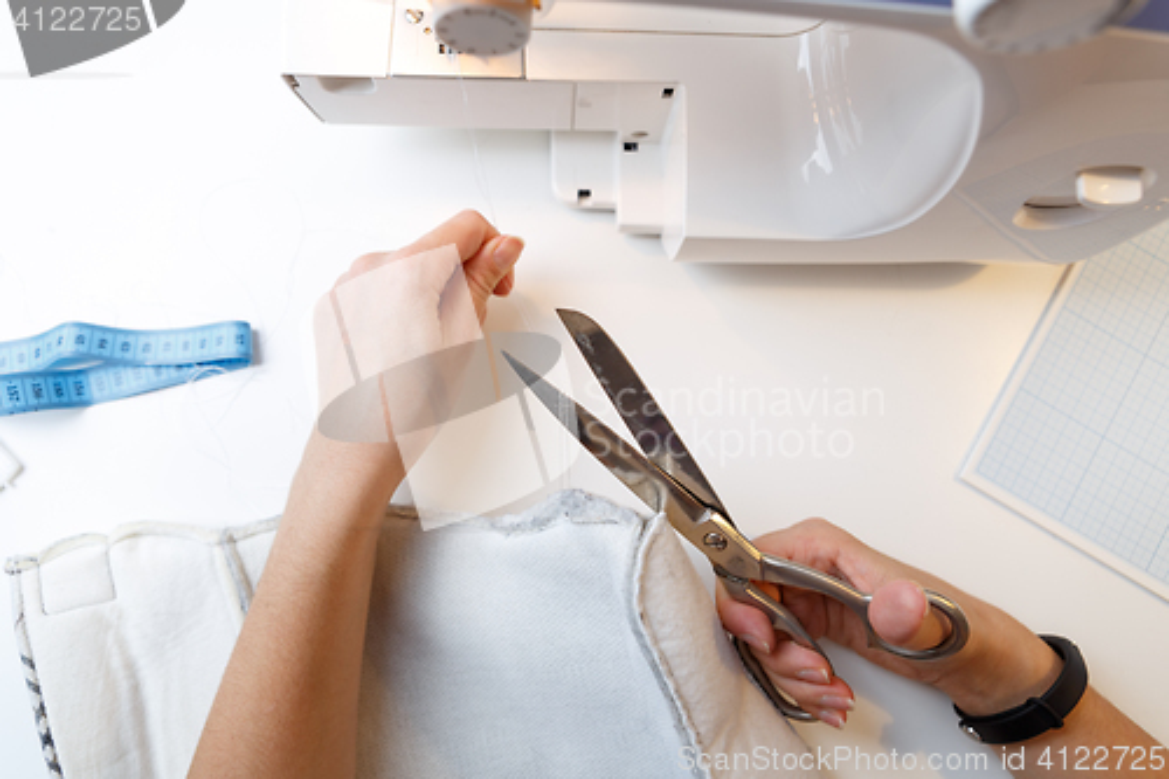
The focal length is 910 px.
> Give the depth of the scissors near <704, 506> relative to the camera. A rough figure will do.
16 in.
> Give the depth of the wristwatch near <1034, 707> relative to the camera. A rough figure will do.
17 in.
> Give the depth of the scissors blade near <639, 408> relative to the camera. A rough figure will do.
16 in.
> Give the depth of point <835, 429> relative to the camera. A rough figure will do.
19 in.
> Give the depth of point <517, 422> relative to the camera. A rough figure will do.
18 in.
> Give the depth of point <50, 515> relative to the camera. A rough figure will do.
18 in.
